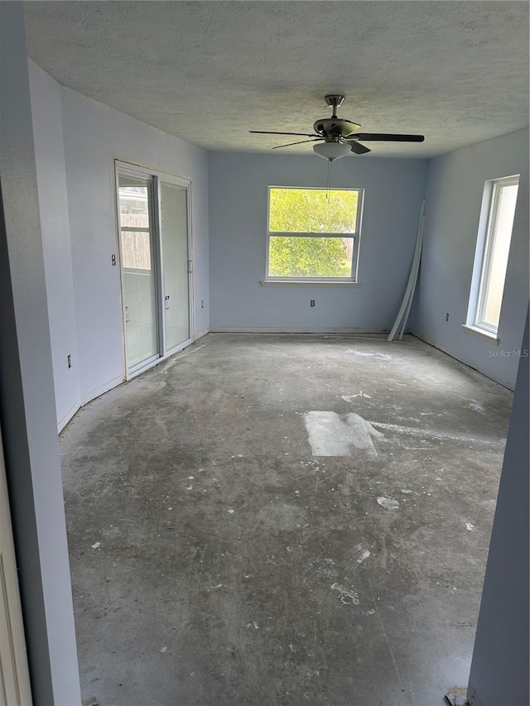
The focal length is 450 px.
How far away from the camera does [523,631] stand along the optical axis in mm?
1129

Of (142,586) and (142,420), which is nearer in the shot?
(142,586)

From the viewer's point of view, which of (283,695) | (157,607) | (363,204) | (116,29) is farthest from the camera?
(363,204)

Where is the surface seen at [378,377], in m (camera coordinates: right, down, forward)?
(1.22, 0.26, 4.82)

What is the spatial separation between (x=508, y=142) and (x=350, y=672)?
482 centimetres

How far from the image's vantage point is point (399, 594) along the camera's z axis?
1.91 metres

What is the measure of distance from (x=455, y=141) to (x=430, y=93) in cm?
201

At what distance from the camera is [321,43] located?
7.73ft

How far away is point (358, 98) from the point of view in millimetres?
3404

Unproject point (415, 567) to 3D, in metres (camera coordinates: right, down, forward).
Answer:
(0.69, 0.98, 2.07)

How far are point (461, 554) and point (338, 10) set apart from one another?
8.41 ft

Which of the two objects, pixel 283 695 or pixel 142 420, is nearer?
pixel 283 695

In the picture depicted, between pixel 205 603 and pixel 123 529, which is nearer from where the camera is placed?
pixel 205 603

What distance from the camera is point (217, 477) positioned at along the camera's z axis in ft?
9.12

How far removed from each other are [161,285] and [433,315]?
145 inches

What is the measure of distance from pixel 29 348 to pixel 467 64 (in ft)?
9.50

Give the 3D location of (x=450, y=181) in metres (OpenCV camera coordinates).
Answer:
(2.33, -2.16, 5.68)

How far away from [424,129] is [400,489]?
356 cm

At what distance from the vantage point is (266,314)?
22.2 ft

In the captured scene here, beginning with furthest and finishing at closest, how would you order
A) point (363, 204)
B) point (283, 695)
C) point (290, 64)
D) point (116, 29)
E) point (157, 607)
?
1. point (363, 204)
2. point (290, 64)
3. point (116, 29)
4. point (157, 607)
5. point (283, 695)

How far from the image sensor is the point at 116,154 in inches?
157

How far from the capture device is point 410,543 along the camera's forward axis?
87.6 inches

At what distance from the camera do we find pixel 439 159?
19.6ft
